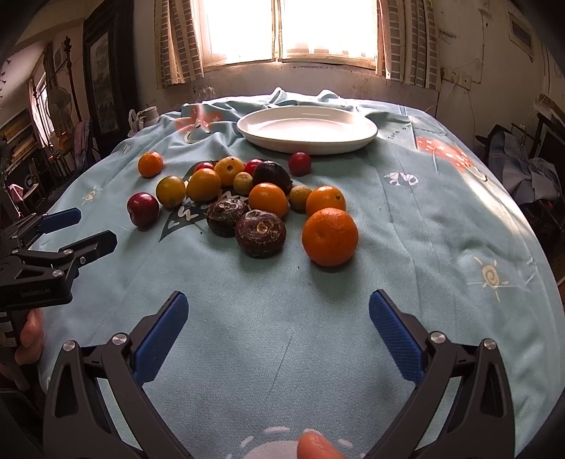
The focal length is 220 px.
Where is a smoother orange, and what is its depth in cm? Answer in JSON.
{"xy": [265, 196], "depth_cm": 20.3}
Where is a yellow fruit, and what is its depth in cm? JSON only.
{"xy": [204, 184], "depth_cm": 23.0}
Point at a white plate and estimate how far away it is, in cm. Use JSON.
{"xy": [309, 129], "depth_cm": 39.2}
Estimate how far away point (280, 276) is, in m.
0.17
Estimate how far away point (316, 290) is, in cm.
15.5
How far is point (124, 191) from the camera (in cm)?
28.2
